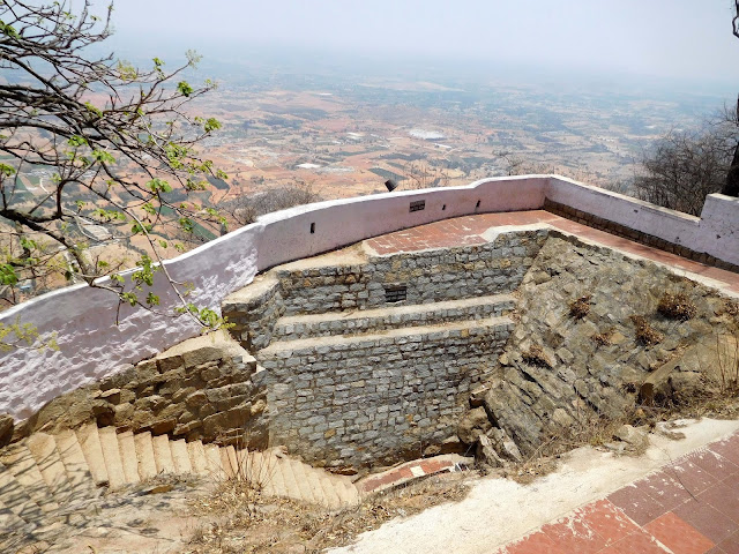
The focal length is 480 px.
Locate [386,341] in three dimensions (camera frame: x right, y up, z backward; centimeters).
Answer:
(29, -111, -825)

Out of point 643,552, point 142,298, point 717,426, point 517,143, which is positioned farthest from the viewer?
point 517,143

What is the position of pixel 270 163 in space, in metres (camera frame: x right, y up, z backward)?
(-9.95, 11.46, -48.19)

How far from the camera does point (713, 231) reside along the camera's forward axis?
28.2ft

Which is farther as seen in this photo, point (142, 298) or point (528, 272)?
point (528, 272)

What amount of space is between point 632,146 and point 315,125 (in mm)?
50809

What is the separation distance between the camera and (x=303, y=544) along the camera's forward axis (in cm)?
414

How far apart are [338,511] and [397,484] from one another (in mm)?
3463

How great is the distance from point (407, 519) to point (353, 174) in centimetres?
4189

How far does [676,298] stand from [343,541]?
21.9 feet

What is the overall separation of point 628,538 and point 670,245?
23.6 ft

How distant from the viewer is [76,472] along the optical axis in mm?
5227

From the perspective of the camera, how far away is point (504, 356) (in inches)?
363

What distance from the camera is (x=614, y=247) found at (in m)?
9.30

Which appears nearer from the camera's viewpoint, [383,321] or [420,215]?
[383,321]

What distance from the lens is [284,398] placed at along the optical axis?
791 cm

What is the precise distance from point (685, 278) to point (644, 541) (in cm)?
563

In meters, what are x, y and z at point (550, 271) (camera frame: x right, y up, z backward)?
(3.53, 0.10, -9.34)

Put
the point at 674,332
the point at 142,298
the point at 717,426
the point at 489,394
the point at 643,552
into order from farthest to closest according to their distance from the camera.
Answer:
the point at 489,394 > the point at 674,332 > the point at 142,298 > the point at 717,426 > the point at 643,552

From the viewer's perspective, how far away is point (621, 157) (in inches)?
2557

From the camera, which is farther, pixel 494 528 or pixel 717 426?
pixel 717 426

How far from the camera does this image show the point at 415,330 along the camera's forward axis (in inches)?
336

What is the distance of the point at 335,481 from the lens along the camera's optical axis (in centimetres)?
830
